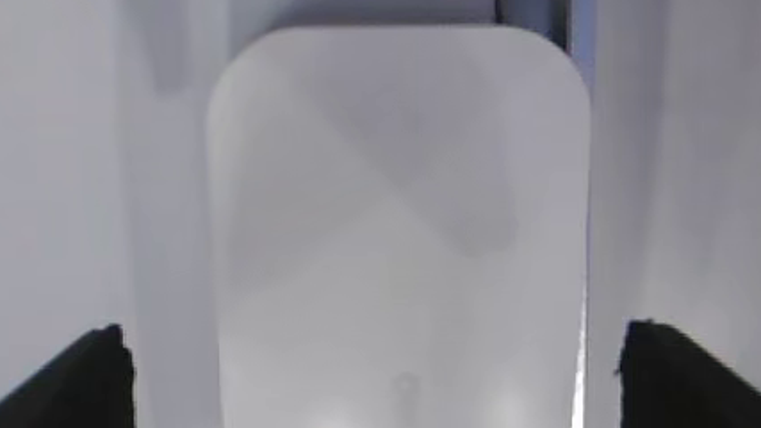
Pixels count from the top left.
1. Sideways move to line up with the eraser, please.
Right: 0.4 cm
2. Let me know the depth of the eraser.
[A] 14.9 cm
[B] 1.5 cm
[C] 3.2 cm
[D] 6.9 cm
A
